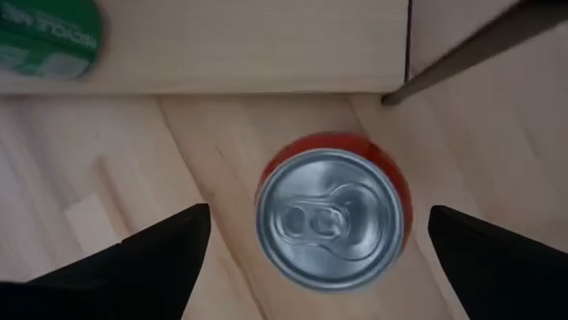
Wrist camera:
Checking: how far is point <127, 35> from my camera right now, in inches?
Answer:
8 in
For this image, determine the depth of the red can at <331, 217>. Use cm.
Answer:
10 cm
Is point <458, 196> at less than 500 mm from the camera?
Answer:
yes
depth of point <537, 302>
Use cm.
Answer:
6 cm
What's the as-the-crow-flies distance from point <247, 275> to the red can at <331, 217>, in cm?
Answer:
17 cm
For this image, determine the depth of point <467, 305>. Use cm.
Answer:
9 cm
